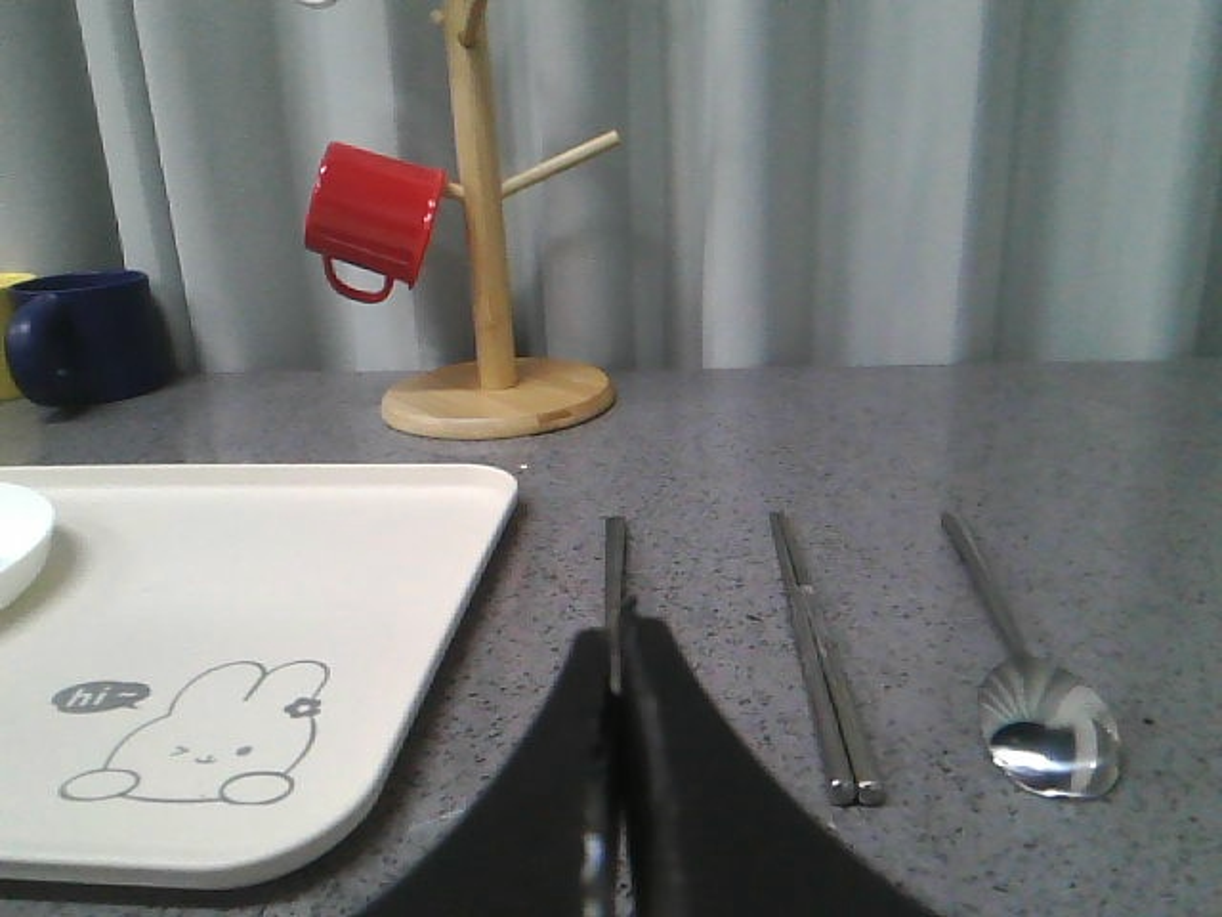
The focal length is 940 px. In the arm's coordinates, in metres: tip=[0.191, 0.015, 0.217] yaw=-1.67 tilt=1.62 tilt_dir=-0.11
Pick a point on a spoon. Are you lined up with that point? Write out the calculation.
Spoon: at (1051, 730)
Where the gripper would land if lowered straight down: below the picture
Gap right in the picture ≈ 0.117 m
Gap up in the picture ≈ 0.134 m
Picture right, in the arm's axes = (cos(yaw), sin(yaw)) = (cos(-1.67), sin(-1.67)) = (-0.099, -0.995)
Picture up, in the arm's axes = (-sin(yaw), cos(yaw)) = (0.995, -0.099)
Move = gap right * picture right + gap up * picture up = 0.117 * (-0.099, -0.995) + 0.134 * (0.995, -0.099) = (0.122, -0.130) m
New position = tip + move = (0.191, 0.015) + (0.122, -0.130) = (0.313, -0.115) m
Distance to move = sqrt(0.122^2 + (-0.130)^2) = 0.178 m
Lined up (within 0.02 m)? 0.178 >= 0.02, so no
